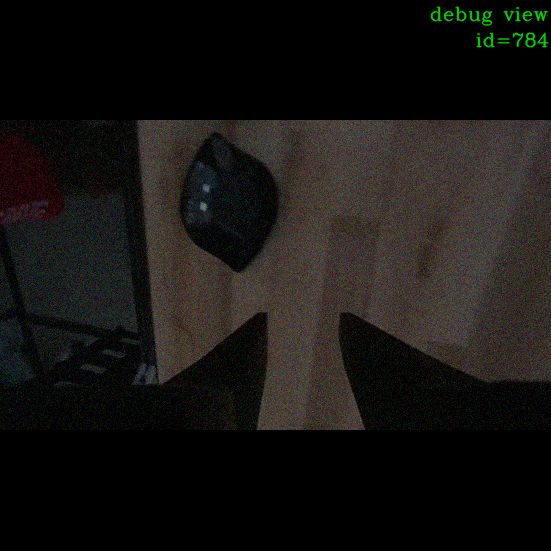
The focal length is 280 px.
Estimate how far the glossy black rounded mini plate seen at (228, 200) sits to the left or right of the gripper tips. Left 5.3 centimeters.
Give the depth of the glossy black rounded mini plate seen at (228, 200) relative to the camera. 22.2 centimeters.
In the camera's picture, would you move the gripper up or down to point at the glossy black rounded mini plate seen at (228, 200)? Up.
